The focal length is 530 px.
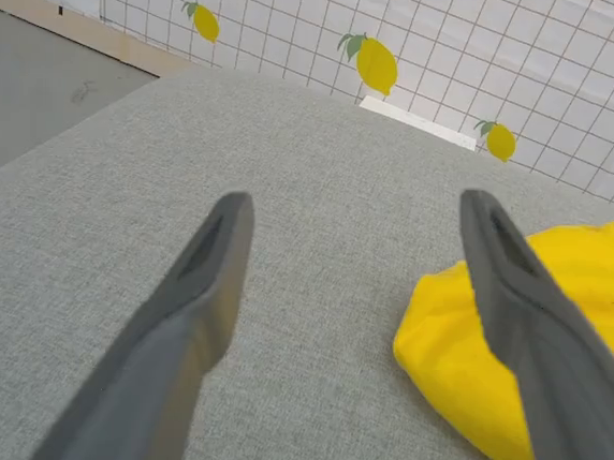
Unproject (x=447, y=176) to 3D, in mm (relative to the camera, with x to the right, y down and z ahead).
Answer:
(103, -40, 379)

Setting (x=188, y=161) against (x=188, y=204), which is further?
(x=188, y=161)

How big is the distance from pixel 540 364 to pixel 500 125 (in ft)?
2.960

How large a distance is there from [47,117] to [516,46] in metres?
0.813

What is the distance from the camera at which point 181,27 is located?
0.996 meters

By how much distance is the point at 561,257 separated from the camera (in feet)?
0.986

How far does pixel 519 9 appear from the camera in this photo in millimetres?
773

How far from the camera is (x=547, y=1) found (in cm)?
75.2

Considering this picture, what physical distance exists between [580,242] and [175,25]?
0.905 metres

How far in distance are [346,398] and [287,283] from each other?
63mm

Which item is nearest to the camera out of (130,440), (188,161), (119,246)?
(130,440)

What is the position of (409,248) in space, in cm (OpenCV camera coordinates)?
(5.9, 1.0, 29.9)

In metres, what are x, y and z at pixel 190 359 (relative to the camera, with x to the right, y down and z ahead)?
(-0.017, 0.018, 0.078)

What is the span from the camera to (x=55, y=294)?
0.236m

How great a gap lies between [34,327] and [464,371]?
0.174 m

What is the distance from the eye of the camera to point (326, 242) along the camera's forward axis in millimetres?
289

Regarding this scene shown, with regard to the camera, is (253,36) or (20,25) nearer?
(253,36)

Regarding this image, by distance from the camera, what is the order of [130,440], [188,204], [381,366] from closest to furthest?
[130,440]
[381,366]
[188,204]

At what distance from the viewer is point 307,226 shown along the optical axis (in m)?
0.296

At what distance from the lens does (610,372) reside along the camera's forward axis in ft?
0.221

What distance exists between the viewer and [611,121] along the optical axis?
2.705ft

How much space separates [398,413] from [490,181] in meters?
0.223

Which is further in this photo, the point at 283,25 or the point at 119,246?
the point at 283,25
